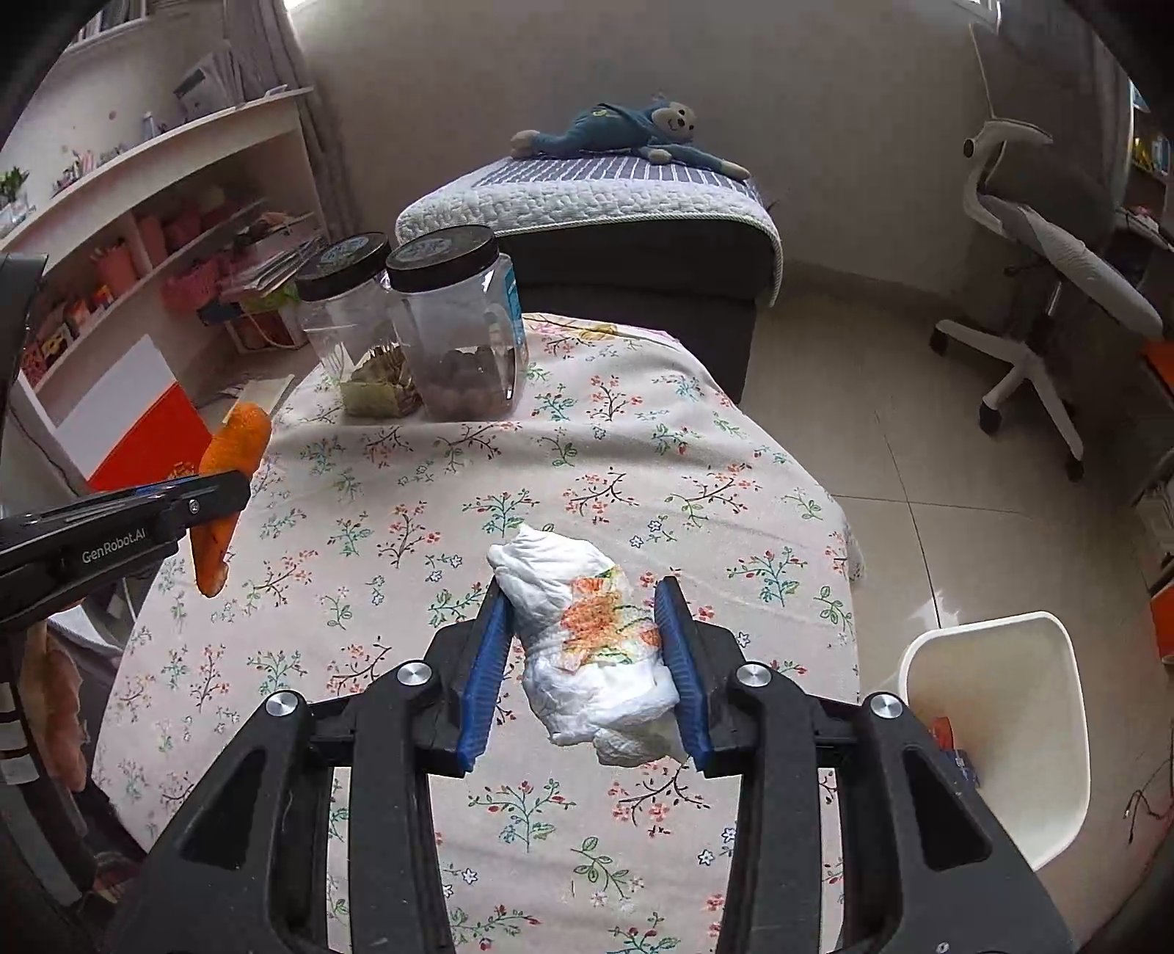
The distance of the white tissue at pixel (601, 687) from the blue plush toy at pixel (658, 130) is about 0.924 metres.
